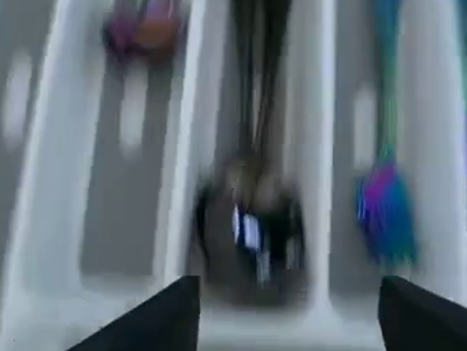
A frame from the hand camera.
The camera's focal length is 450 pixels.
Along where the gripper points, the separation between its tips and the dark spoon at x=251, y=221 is 8.3 centimetres.
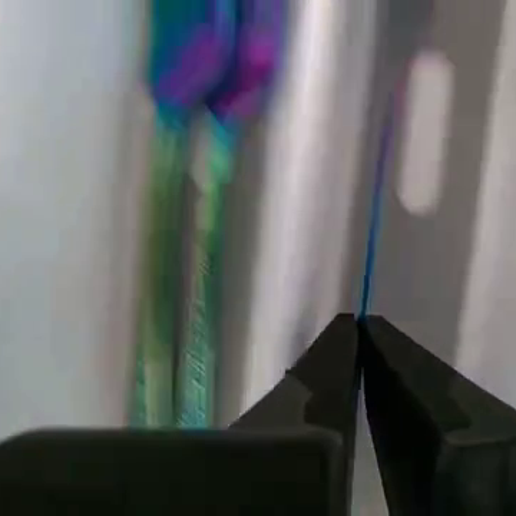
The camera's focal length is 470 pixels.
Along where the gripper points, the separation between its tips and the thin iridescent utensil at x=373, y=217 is 2.4 centimetres.
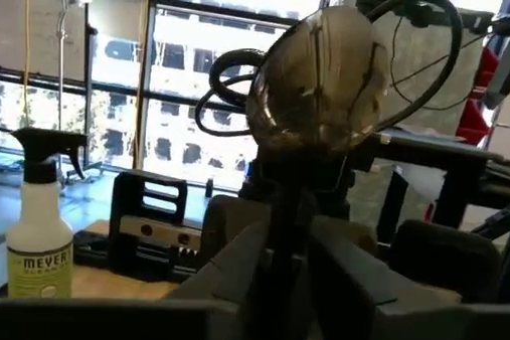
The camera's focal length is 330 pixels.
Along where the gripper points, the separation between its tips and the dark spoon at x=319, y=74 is 0.9 centimetres.
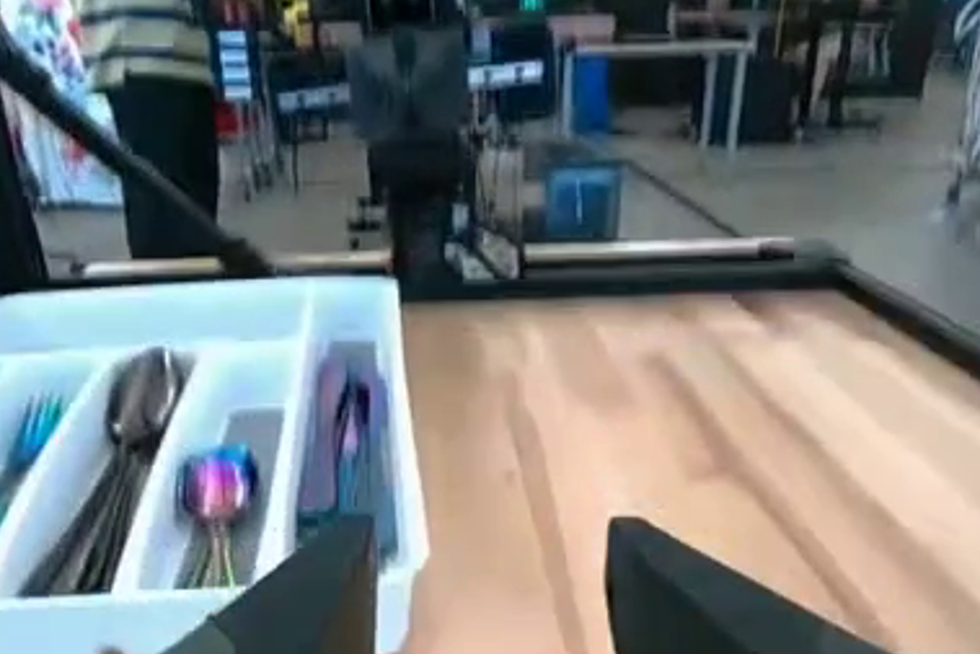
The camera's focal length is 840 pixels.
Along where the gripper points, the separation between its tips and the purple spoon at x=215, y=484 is 27.4 centimetres.
